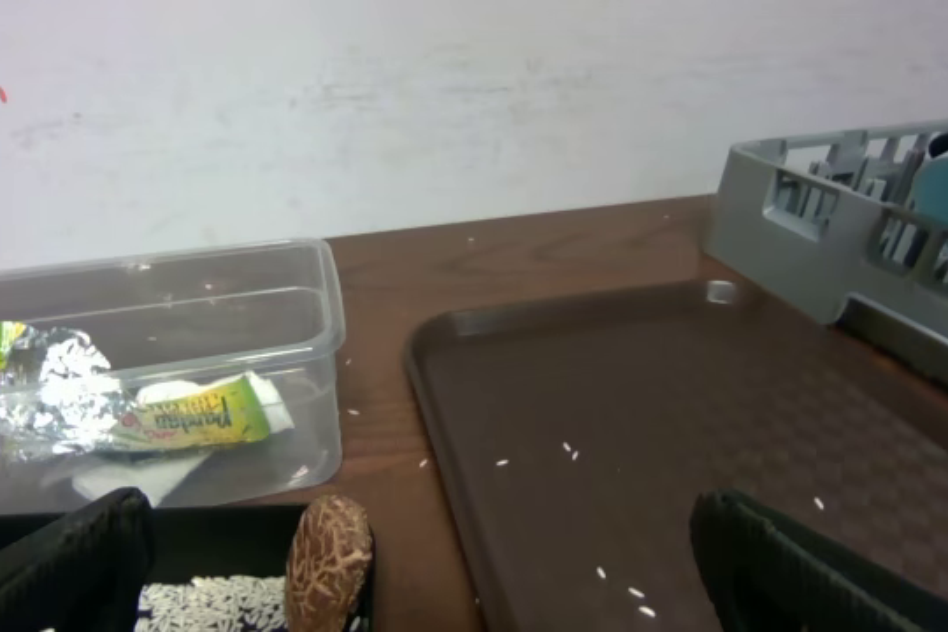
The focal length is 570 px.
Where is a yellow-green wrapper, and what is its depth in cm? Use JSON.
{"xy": [195, 418], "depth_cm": 26.5}
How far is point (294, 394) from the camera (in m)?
0.27
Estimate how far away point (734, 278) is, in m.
0.51
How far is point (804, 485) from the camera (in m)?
0.30
